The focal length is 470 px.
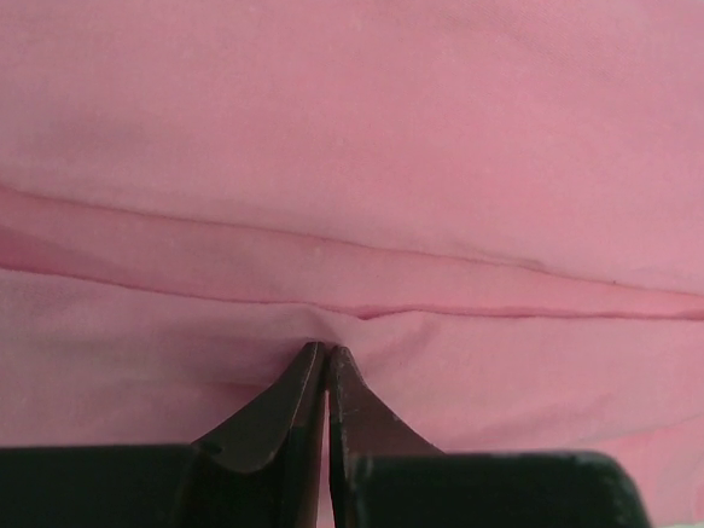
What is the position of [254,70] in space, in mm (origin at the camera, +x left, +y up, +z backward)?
(26, 52, -127)

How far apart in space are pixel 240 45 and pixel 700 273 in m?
0.203

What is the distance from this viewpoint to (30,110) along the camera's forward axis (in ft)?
0.361

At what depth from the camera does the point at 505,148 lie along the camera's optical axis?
15.9 cm

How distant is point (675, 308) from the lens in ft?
0.664

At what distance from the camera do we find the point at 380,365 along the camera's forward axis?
15.3 centimetres

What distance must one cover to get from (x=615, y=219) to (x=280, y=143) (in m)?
0.129

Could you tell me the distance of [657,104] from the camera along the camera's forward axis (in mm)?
177

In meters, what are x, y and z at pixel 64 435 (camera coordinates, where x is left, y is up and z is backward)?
(0.077, -0.046, -0.124)

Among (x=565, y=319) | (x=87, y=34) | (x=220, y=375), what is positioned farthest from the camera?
(x=565, y=319)

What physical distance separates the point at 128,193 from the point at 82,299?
0.096ft

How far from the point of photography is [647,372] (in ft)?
0.654

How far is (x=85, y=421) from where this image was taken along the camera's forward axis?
0.126 metres

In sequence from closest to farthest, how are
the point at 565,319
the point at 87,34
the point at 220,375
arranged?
the point at 87,34
the point at 220,375
the point at 565,319

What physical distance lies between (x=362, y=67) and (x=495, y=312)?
9.5 cm

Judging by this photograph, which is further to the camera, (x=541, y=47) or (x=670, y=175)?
(x=670, y=175)

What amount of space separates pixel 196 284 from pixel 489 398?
0.110 m

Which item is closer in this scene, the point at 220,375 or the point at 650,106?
the point at 220,375

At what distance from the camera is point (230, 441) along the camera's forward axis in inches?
2.94

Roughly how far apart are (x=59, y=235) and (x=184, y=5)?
6.6 cm

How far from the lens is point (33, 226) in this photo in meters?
0.117

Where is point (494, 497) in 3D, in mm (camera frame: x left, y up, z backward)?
(-10, -16, -31)

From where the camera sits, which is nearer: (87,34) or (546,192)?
(87,34)
